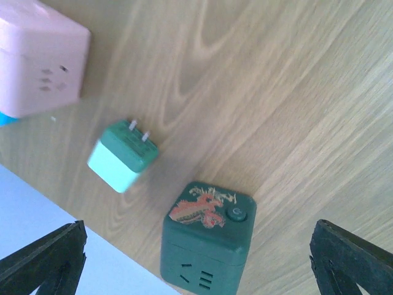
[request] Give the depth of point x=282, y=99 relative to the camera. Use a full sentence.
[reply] The depth of point x=282, y=99 is 153 millimeters.
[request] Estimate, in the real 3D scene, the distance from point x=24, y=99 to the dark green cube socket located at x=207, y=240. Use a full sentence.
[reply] Measured point to point, point x=24, y=99 and the dark green cube socket located at x=207, y=240 are 145 millimeters apart.
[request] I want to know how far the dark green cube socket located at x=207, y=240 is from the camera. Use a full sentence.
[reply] The dark green cube socket located at x=207, y=240 appears at a camera distance of 144 millimeters.
